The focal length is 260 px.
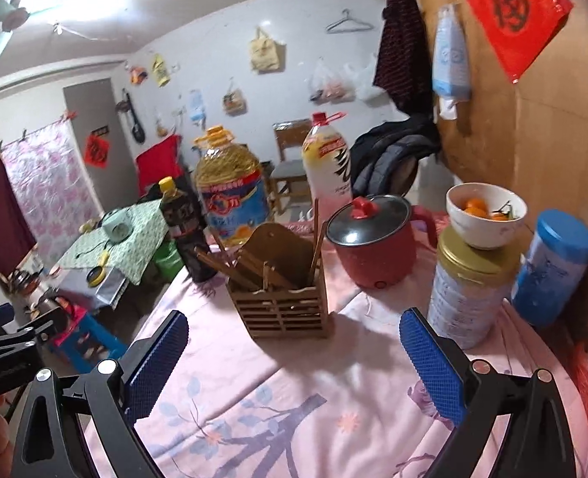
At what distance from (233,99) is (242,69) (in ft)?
1.075

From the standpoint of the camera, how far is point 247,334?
1.528 feet

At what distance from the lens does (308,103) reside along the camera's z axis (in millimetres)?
2244

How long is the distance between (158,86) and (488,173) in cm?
308.9

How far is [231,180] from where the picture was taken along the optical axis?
1.860 ft

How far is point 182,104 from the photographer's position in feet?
7.815

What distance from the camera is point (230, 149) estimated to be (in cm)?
57.6

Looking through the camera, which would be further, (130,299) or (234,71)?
(234,71)

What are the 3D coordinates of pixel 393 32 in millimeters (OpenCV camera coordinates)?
(449, -933, 842)

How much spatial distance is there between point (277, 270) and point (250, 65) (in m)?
2.427

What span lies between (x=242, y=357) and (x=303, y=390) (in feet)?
0.427

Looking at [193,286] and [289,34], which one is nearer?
[193,286]

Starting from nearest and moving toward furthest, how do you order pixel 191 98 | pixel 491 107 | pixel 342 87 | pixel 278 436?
pixel 278 436
pixel 491 107
pixel 342 87
pixel 191 98

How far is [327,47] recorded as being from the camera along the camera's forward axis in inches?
74.73

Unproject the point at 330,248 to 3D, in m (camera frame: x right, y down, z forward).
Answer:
(0.087, 0.023, 0.619)

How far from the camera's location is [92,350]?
137.6cm

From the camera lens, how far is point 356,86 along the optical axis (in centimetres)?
202.9

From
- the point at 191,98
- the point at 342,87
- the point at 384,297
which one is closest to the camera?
the point at 384,297

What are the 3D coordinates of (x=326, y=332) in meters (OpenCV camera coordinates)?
(0.054, 0.157, 0.417)

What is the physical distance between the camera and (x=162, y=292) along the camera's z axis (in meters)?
1.834

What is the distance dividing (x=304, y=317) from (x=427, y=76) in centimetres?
114.4

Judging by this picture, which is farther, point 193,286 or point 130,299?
point 130,299

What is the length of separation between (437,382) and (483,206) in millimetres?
317
